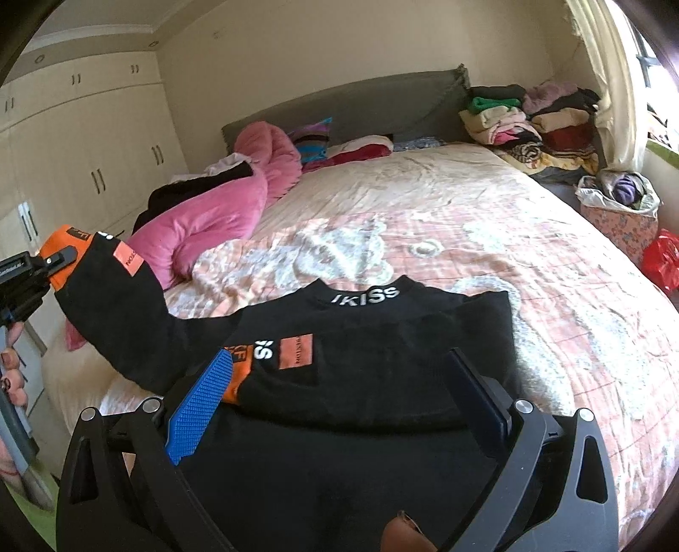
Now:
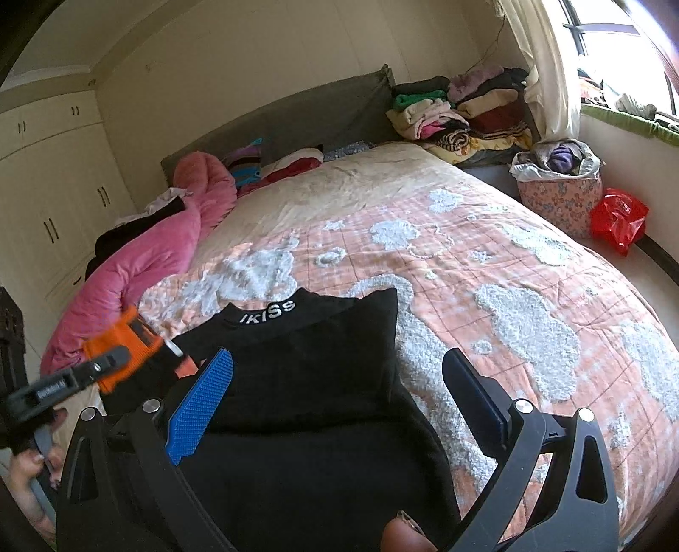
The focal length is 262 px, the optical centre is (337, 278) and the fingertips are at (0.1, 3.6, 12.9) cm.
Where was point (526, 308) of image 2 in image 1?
[614, 332]
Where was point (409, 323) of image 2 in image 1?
[521, 330]
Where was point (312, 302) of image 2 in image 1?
[417, 292]
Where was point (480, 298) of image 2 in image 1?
[578, 315]
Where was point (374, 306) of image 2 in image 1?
[491, 307]
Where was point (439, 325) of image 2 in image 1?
[547, 336]
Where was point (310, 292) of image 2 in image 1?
[415, 281]
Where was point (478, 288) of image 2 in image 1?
[575, 305]
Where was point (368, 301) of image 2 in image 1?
[484, 301]
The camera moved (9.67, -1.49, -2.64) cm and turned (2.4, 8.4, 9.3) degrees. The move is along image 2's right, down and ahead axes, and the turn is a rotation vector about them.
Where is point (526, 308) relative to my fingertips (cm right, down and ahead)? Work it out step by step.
Match in image 1: (614, 332)
Lens distortion: too large to triangulate
Depth ≈ 24.4 cm
Right of the camera ≈ 22.0 cm
Down from the camera ≈ 3.5 cm
Offset = (right, down, depth) - fingertips = (22.0, 3.5, 24.4) - (0.1, 3.6, 12.9) = (21.9, -0.1, 11.5) cm
Between the fingers? no
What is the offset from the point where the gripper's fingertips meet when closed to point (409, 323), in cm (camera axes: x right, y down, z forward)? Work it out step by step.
Match in image 1: (521, 330)
Lens distortion: too large to triangulate
Depth ≈ 29.4 cm
Right of the camera ≈ 8.5 cm
Down from the camera ≈ 5.2 cm
Offset = (right, down, depth) - fingertips = (8.5, 5.2, 29.4) - (0.1, 3.6, 12.9) = (8.4, 1.6, 16.5) cm
Between the fingers? no
